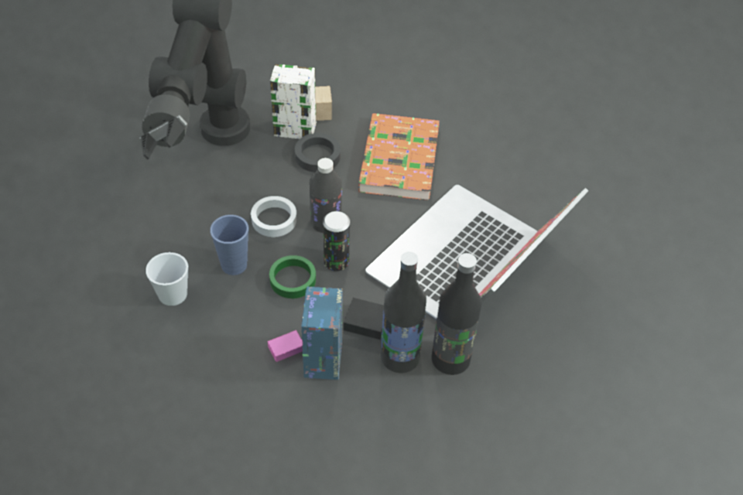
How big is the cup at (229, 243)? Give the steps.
Actual size ≈ 12.2 cm
Edge pixels: (229, 215), (229, 274)
Size in pixels = 274 - 215 = 59 px
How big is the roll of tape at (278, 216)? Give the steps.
Actual size ≈ 9.4 cm
Edge pixels: (251, 216), (296, 216)
Size in pixels = 296 - 251 = 45 px
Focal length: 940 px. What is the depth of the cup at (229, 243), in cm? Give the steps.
Distance from the camera = focal length · actual size / size in pixels = 940 · 12.2 / 59 = 194.4 cm
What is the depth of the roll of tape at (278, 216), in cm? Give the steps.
Distance from the camera = focal length · actual size / size in pixels = 940 · 9.4 / 45 = 196.4 cm
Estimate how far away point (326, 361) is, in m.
1.738
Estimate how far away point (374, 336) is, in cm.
184.1
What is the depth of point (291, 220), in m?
2.007
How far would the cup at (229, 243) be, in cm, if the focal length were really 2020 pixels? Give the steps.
Distance from the camera = focal length · actual size / size in pixels = 2020 · 12.2 / 59 = 417.7 cm
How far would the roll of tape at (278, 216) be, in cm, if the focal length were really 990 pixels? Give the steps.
Distance from the camera = focal length · actual size / size in pixels = 990 · 9.4 / 45 = 206.8 cm
